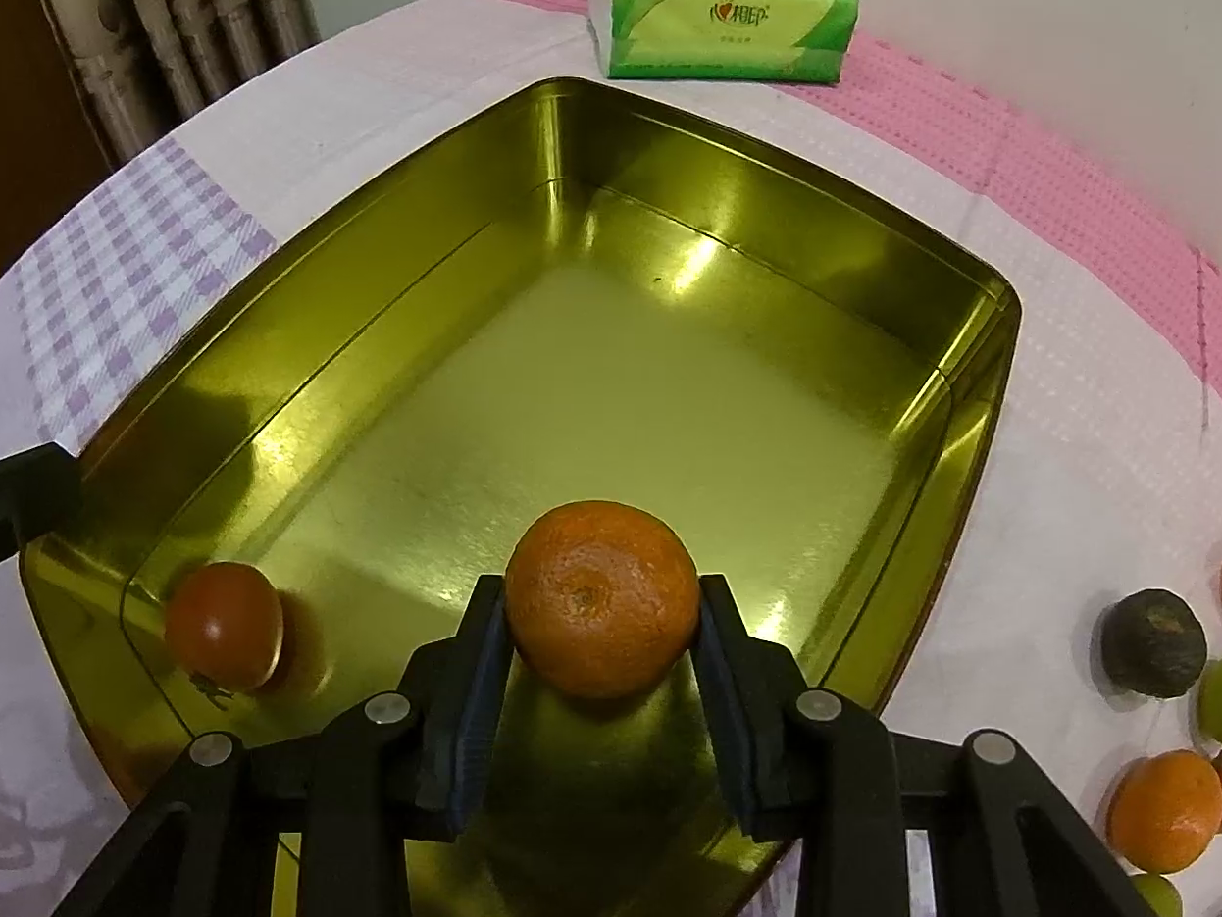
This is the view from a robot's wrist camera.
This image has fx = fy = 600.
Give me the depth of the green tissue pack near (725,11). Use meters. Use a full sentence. Along the camera's viewing axis, the green tissue pack near (725,11) is 0.241 meters out.
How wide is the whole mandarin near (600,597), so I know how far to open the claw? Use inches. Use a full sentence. Edge to edge, the whole mandarin near (600,597) spans 1.4 inches.
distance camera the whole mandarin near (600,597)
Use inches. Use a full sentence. From where the picture was taken, the whole mandarin near (600,597) is about 3.9 inches away.
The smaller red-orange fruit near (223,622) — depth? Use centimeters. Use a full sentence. The range from the camera to the smaller red-orange fruit near (223,622) is 11.7 centimeters.
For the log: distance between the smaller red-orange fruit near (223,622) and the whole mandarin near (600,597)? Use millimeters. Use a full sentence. The segment joining the smaller red-orange fruit near (223,622) and the whole mandarin near (600,597) has a length of 92 millimeters.
